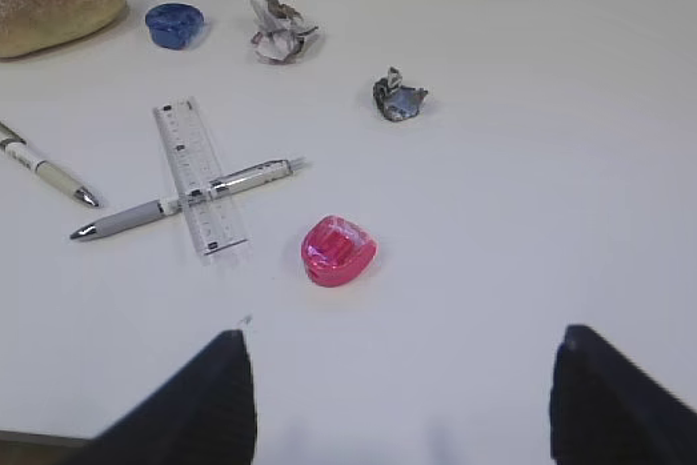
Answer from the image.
To center on the pink pencil sharpener, the arm must translate left.
The cream pen at (36, 160) lies to the gripper's left.
The lateral correction needed for the grey pen at (172, 204) is to the left.
